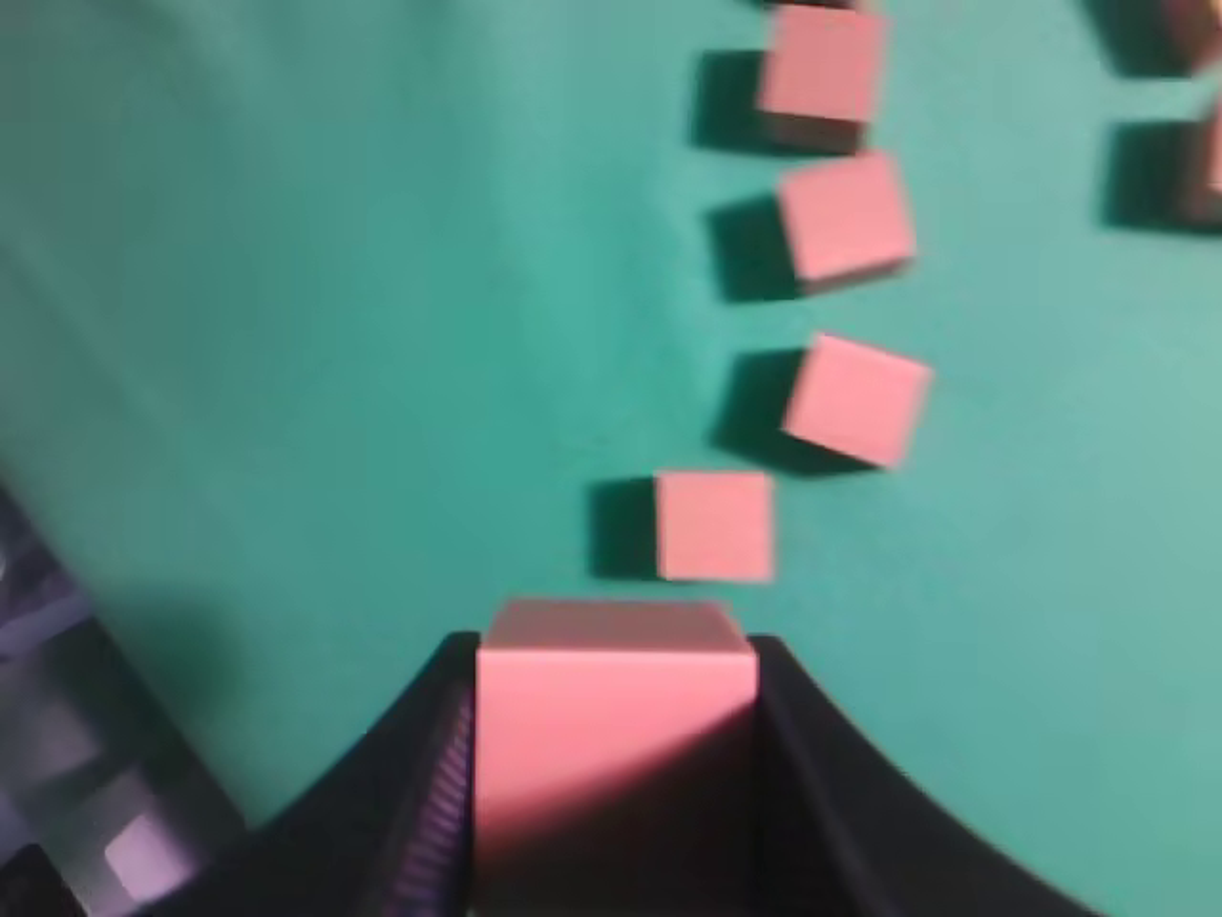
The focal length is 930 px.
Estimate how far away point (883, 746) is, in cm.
27.7
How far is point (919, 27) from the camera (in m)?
0.283
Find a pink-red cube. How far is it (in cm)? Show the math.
Position in the image: (821, 81)
Opposite edges: (765, 68), (878, 85)
Apparent span = sqrt((878 - 765)^2 + (85 - 68)^2) = 114 px
Real span ≈ 3.1 cm
Depth = focal length * real span / apparent span = 930 * 3.1 / 114 = 25.3 cm
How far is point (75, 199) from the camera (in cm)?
33.5
